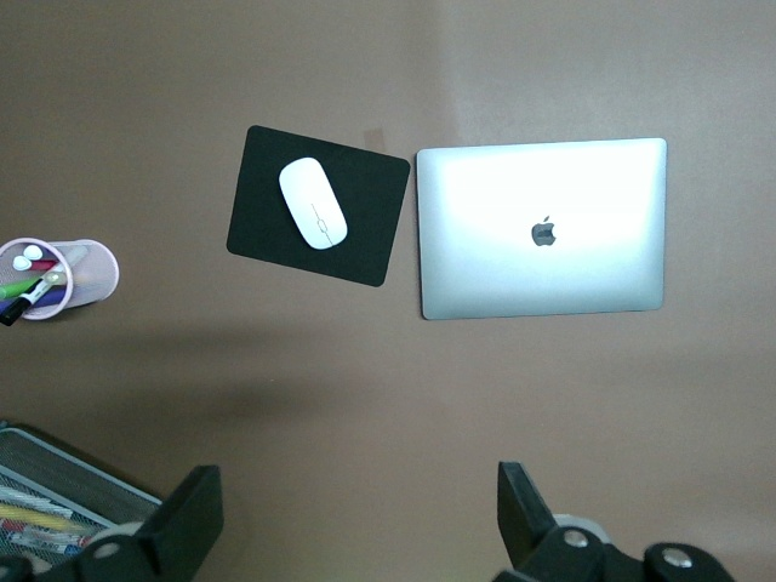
The real-world width of the laptop at 540,229 is close to 0.209 m.
The laptop at 540,229 appears at a camera distance of 0.579 m.
Along its longest axis, the laptop at 540,229 measures 0.301 m.
